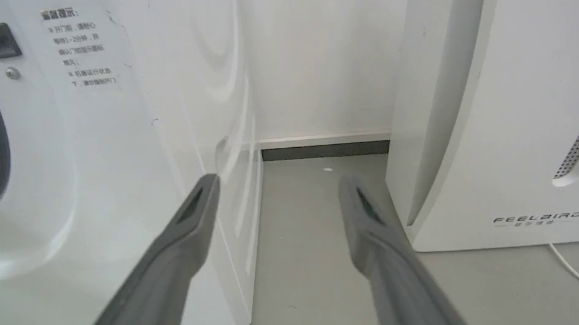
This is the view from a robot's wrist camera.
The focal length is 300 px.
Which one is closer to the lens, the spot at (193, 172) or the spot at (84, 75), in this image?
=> The spot at (84, 75).
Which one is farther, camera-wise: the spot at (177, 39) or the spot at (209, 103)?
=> The spot at (209, 103).
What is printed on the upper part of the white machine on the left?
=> Lines of Chinese text
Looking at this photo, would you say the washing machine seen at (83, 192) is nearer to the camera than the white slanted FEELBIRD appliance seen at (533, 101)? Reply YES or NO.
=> YES.
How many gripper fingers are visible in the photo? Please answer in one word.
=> Two
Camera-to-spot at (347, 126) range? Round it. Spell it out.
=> Thirty-two inches.
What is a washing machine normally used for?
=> Washing clothes
